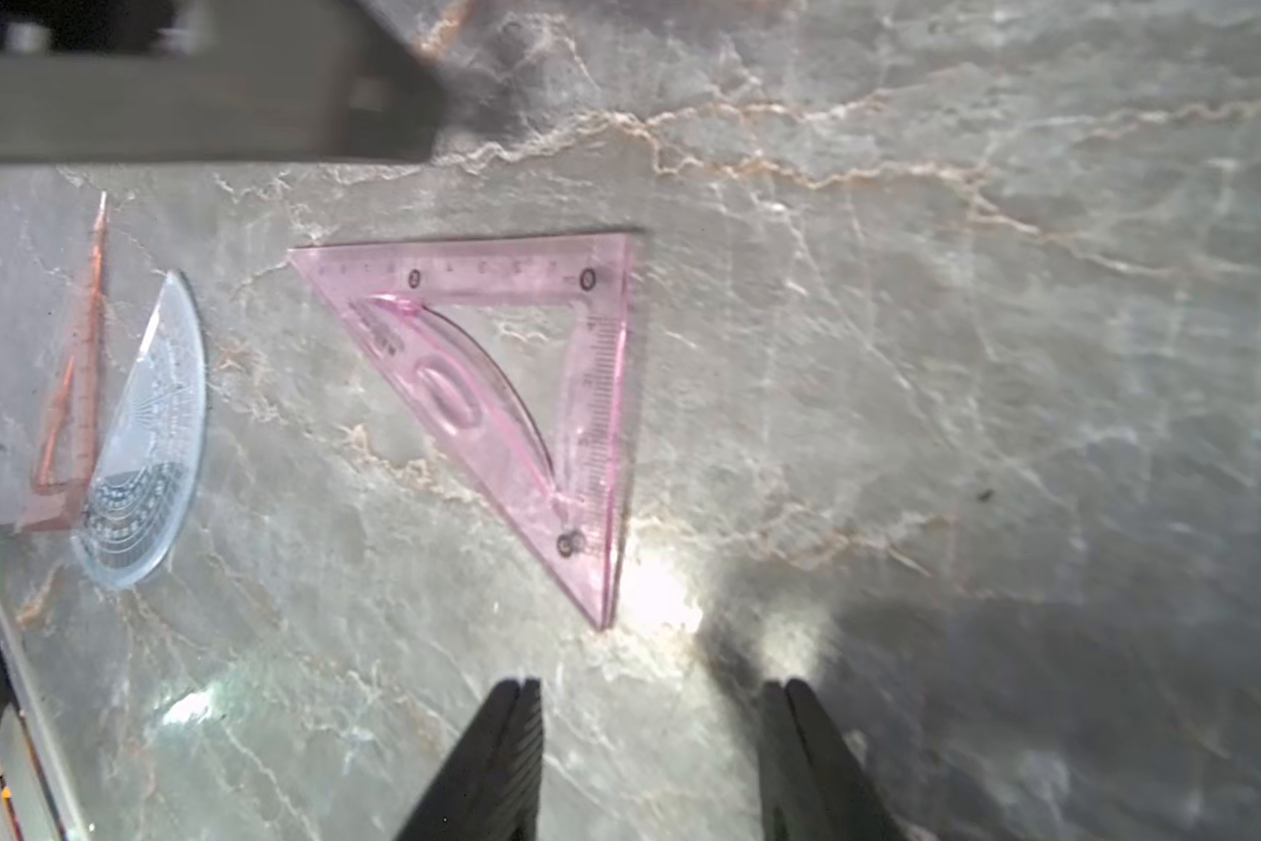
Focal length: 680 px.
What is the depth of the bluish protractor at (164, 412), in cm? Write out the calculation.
Physical size ≈ 9.6 cm
Endpoints: (108, 587), (198, 310)
Apparent size = sqrt((198 - 108)^2 + (587 - 310)^2) = 291 px
Distance = focal length * physical size / apparent size = 680 * 9.6 / 291 = 22.4 cm
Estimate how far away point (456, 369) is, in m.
0.151
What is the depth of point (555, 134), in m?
0.142
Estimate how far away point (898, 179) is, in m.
0.106
